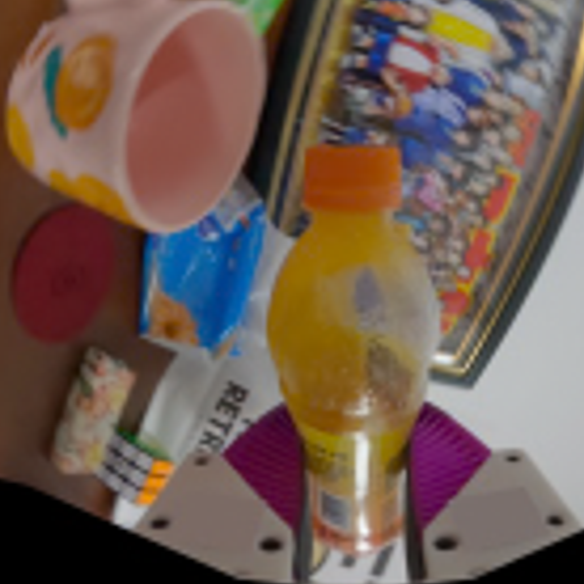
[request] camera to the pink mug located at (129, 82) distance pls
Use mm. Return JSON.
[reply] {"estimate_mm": 85}
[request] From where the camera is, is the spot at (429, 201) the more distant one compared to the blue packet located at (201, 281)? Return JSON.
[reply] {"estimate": true}
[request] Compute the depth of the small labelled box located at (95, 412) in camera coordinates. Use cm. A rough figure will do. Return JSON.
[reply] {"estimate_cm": 24}
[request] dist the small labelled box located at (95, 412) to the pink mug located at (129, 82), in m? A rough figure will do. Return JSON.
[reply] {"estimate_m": 0.24}
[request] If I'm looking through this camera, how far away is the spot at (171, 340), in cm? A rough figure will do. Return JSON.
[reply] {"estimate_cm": 30}
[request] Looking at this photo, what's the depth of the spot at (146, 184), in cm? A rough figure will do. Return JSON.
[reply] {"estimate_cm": 16}
